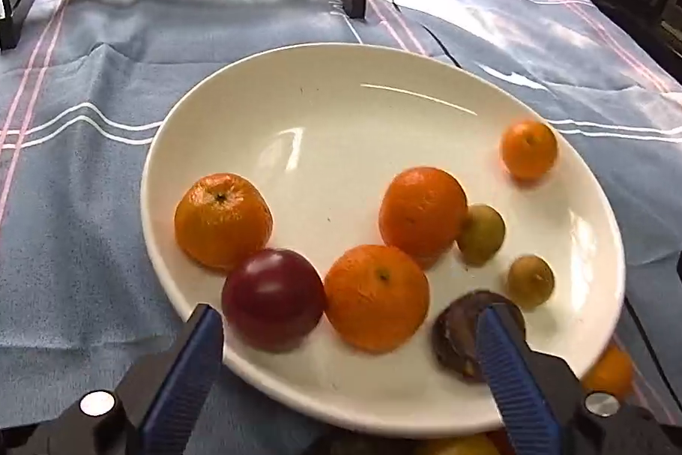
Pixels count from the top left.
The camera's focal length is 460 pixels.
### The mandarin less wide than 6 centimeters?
Yes.

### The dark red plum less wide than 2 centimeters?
No.

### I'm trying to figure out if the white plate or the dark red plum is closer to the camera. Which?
The dark red plum.

